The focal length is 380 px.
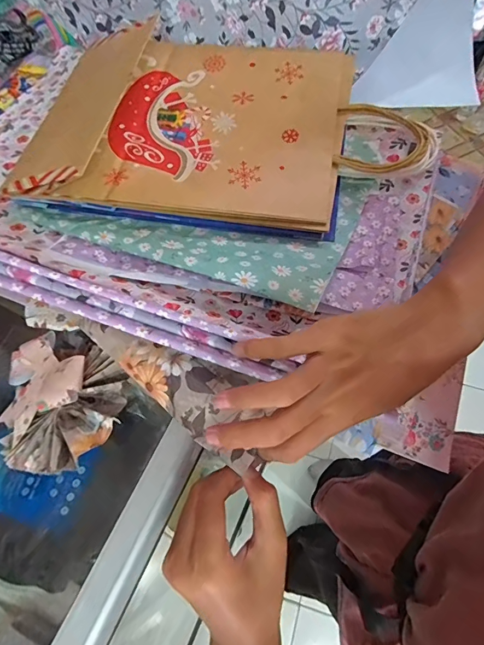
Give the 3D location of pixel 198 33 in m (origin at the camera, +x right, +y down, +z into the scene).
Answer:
(-0.055, -0.376, 0.471)

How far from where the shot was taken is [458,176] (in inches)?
15.00

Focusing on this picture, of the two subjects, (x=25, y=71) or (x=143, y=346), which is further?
(x=25, y=71)

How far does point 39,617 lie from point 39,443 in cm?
23.4

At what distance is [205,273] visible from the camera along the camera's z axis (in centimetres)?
32.4

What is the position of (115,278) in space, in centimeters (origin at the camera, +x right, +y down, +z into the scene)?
(-11.0, -4.1, 34.4)

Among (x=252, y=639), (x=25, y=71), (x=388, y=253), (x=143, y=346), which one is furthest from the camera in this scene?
(x=25, y=71)

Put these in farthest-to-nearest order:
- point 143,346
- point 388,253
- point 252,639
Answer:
point 388,253 > point 143,346 > point 252,639

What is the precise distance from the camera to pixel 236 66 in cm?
43.6

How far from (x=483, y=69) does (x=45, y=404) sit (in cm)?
253.2

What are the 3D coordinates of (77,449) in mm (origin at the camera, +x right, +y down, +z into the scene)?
(-129, 99, 323)

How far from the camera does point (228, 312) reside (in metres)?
0.34

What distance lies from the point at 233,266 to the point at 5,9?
2.568 feet

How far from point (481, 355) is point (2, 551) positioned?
0.74 meters

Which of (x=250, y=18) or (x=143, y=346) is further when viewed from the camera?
(x=250, y=18)

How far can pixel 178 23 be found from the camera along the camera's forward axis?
1.543 feet

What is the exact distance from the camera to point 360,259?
33.8 centimetres

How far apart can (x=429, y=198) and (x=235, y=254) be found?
0.702ft

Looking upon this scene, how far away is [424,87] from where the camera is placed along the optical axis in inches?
21.67

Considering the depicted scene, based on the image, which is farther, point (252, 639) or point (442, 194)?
point (442, 194)

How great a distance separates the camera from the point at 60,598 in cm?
41.9

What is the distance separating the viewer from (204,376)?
303 millimetres

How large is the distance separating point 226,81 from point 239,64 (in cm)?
3.1
